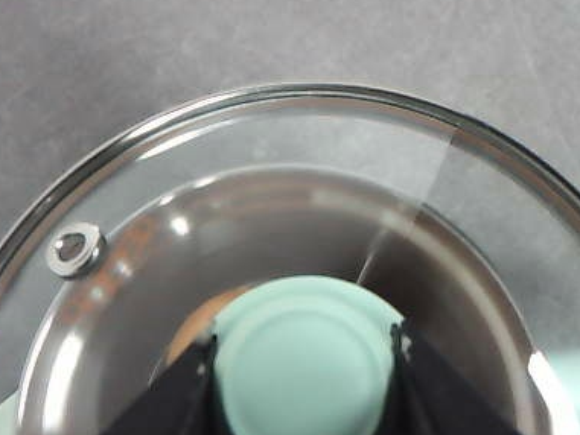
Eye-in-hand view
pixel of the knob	(305, 387)
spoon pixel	spoon not found
